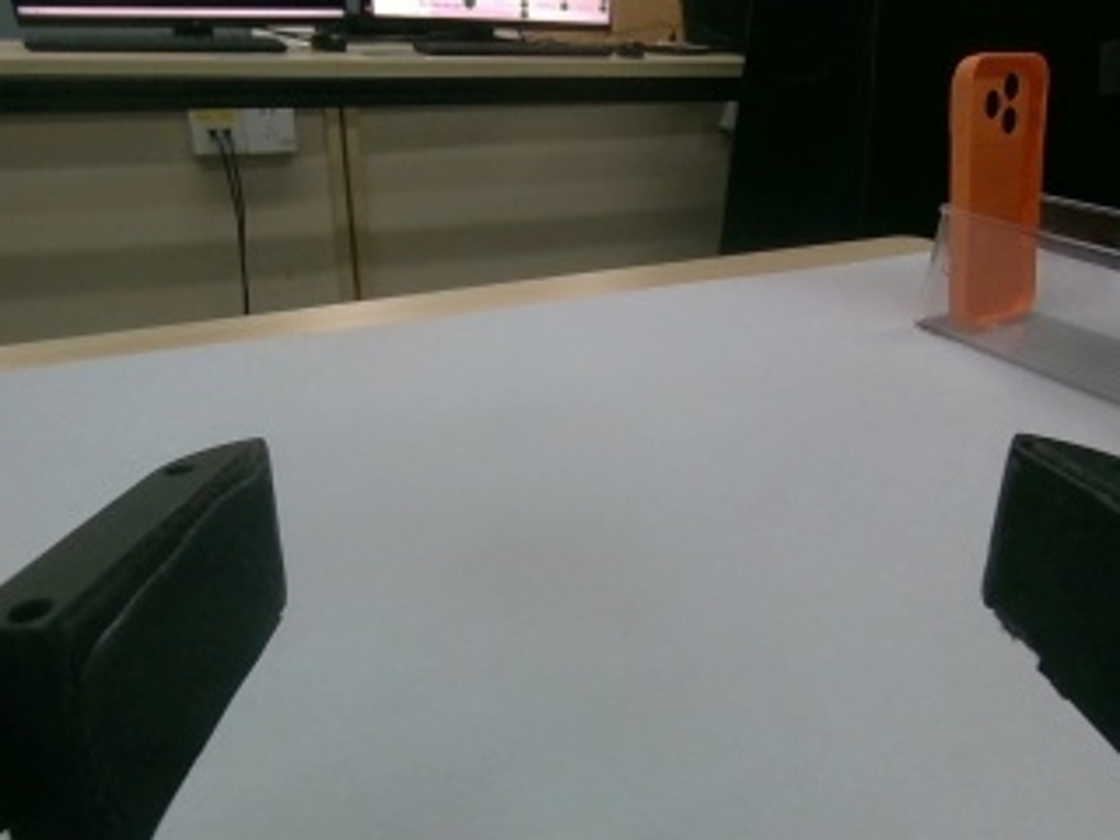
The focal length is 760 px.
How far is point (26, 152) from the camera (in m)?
1.191
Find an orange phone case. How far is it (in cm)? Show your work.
Location: (995, 124)
Edges: (993, 324), (1001, 55)
Span in pixels = √((1001 − 993)² + (324 − 55)²) = 269 px
Physical span ≈ 15.4 cm
Distance = focal length × physical span / span in pixels = 760 × 15.4 / 269 = 43.5 cm
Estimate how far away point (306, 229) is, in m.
1.465
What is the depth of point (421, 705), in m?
0.203
